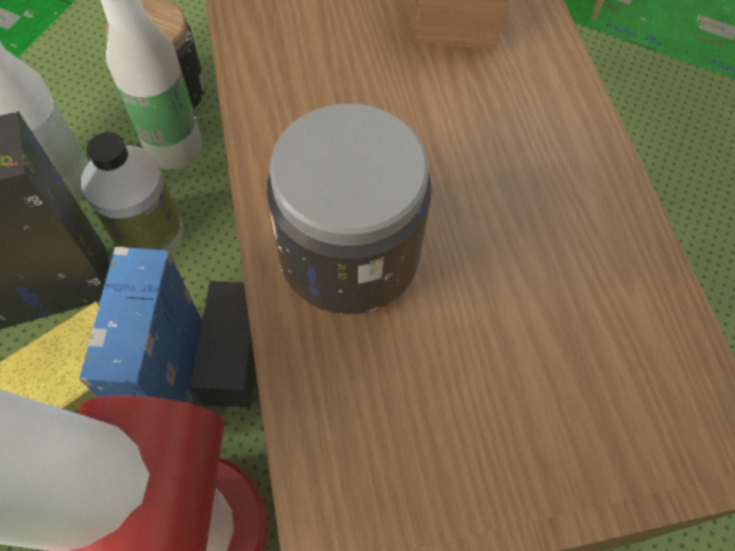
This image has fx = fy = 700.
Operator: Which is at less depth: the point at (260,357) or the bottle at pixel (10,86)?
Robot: the point at (260,357)
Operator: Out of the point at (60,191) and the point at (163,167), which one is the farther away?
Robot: the point at (163,167)
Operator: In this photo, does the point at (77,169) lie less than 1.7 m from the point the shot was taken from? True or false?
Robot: true
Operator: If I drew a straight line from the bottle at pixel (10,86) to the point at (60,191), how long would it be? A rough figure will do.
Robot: 0.10 m
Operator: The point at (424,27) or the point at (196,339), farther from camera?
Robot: the point at (196,339)
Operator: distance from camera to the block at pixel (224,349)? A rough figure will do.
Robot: 0.59 m
